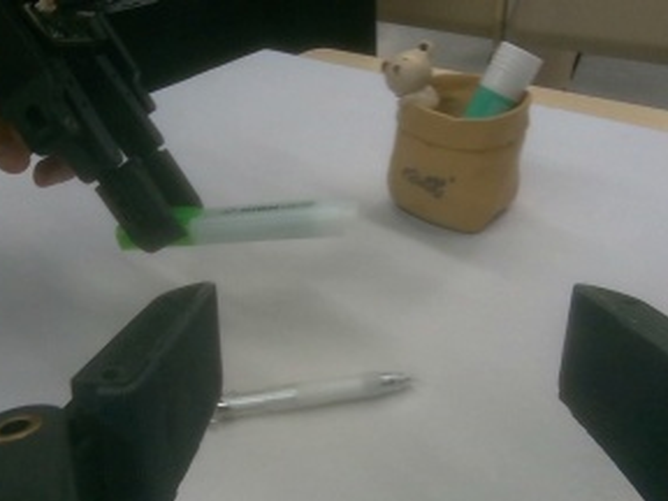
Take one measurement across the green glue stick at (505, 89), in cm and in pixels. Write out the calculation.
True span ≈ 2.5 cm
Edge pixels: (482, 77), (521, 98)
Span in the image = √((521 - 482)² + (98 - 77)²) = 44 px
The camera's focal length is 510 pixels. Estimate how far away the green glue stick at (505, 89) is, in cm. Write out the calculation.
Distance = focal length × true span / span in the image = 510 × 2.5 / 44 = 29.0 cm
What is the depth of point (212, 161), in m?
0.431
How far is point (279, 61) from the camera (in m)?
0.620
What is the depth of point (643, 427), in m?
0.077
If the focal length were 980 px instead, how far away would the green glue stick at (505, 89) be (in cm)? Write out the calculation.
Distance = focal length × true span / span in the image = 980 × 2.5 / 44 = 55.7 cm
